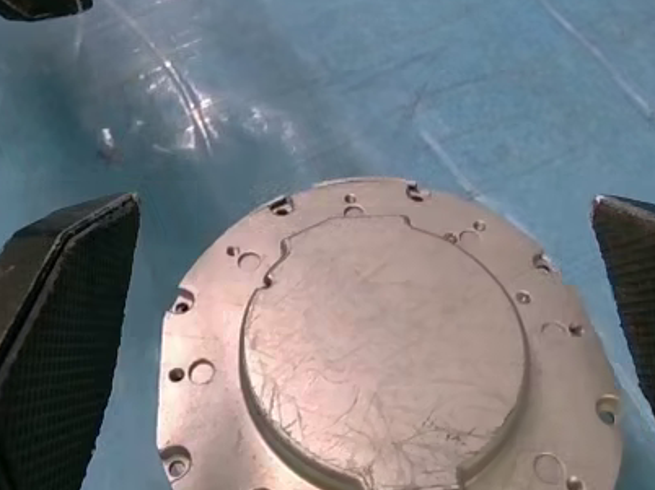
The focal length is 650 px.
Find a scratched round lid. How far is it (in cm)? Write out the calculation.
Location: (386, 373)
Edges: (162, 362), (606, 362)
Size in pixels = 606 − 162 = 444 px
Actual size ≈ 8.1 cm
Depth = focal length × actual size ÷ size in pixels = 650 × 8.1 ÷ 444 = 11.9 cm
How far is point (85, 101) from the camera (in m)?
0.266
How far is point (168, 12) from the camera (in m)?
0.295
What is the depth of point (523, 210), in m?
0.202
